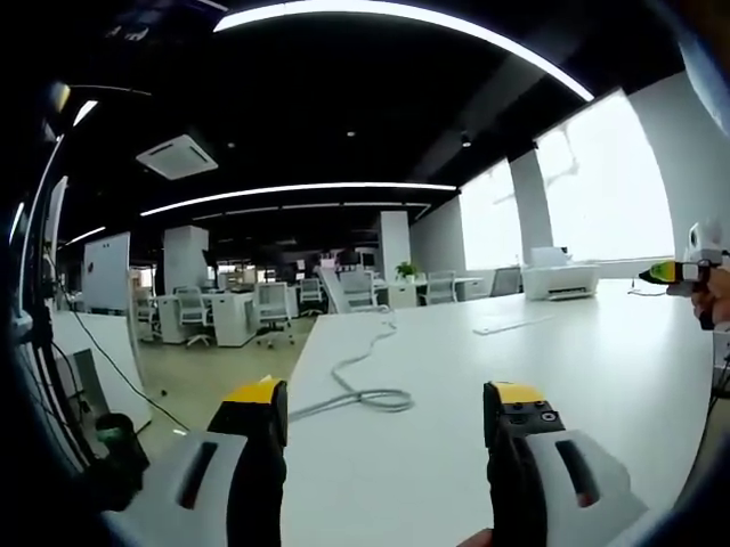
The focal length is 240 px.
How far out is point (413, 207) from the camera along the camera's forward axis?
19.713 ft

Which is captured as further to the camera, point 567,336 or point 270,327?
point 270,327

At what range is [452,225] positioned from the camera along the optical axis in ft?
16.805

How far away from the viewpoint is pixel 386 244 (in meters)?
5.870

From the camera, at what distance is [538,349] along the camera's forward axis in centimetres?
39.4

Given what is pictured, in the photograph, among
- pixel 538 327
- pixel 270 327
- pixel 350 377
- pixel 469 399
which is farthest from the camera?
pixel 270 327

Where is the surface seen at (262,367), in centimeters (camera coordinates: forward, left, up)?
(221.1, 127.4, -101.5)

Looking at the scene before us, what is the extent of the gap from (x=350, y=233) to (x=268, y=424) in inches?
239.09

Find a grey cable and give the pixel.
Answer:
(363,397)

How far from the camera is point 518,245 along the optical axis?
3.259 meters

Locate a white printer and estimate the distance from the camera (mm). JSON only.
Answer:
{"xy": [559, 279], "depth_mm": 925}

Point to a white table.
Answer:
(593, 376)

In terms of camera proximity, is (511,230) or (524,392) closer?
(524,392)

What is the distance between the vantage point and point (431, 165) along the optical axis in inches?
148.57

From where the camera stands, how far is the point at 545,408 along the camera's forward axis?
0.217 feet

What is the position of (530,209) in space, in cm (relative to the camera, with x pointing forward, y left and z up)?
(281.8, -210.6, 90.3)

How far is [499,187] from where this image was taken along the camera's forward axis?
352.8 cm

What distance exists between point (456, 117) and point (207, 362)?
420.8 centimetres

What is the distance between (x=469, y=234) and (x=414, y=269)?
1.573m

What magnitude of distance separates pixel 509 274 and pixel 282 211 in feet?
16.396
